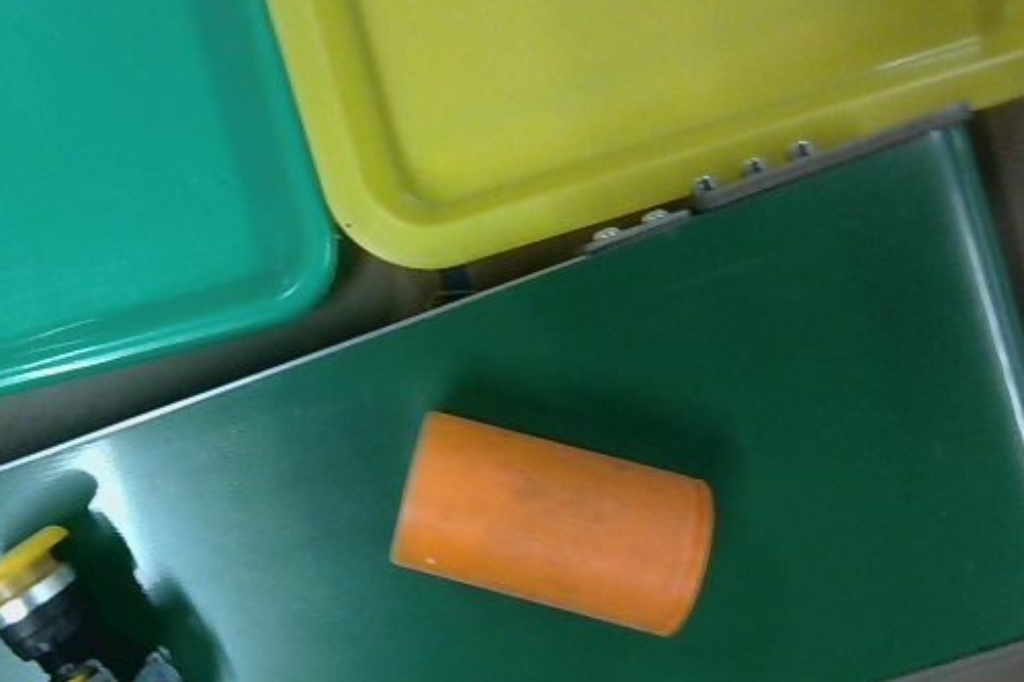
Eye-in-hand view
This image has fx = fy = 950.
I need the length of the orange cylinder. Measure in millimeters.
It comes to about 80 mm.
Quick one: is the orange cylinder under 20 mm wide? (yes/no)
no
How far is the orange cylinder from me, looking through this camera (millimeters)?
Estimated at 249 mm.
